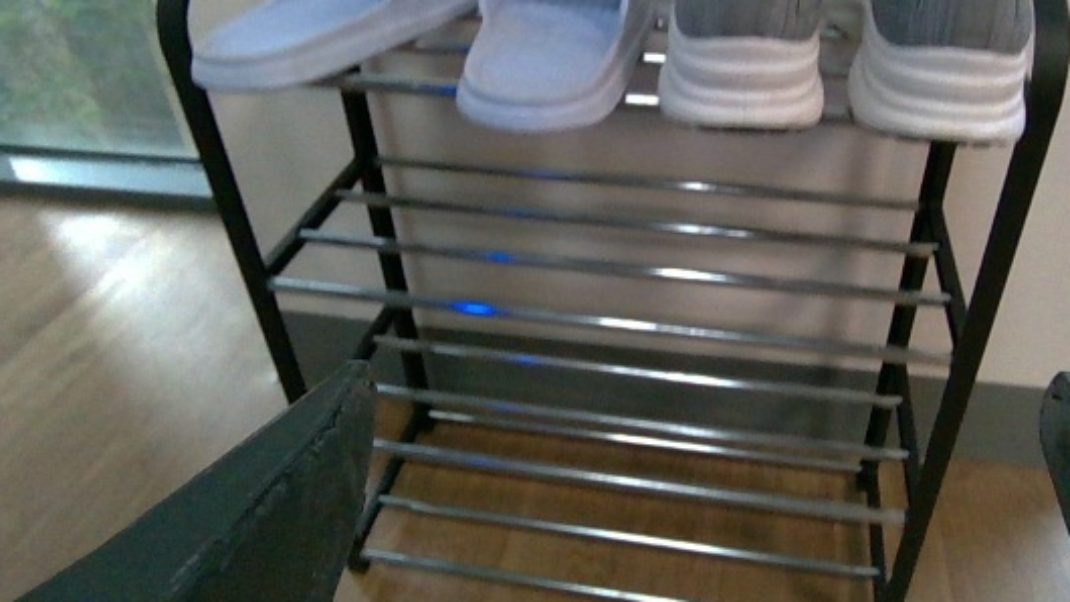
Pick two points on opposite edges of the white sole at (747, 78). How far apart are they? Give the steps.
Real span ≈ 7.8 cm
Edge pixels: (662, 68), (822, 88)
Span in pixels = sqrt((822 - 662)^2 + (88 - 68)^2) = 161 px
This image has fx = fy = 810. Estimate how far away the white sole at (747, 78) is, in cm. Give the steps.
Depth = focal length * real span / span in pixels = 810 * 7.8 / 161 = 39.2 cm
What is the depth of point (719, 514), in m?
0.794
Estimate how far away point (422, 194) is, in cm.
70.2
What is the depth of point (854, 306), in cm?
72.2
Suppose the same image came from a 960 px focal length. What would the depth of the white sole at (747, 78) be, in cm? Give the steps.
Depth = focal length * real span / span in pixels = 960 * 7.8 / 161 = 46.5 cm
